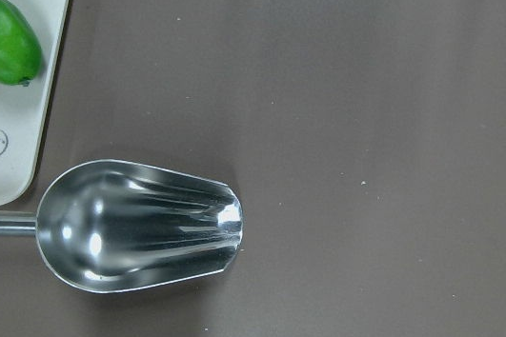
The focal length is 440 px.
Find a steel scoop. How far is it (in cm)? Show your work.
Pixel: (117, 226)
Opposite edges: (107, 160), (107, 291)
Size in the image = 291 − 160 = 131 px
Physical size ≈ 9.7 cm
Depth = focal length × physical size / size in the image = 440 × 9.7 / 131 = 32.6 cm
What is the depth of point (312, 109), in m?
0.36
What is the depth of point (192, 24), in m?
0.36
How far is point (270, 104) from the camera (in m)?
0.36
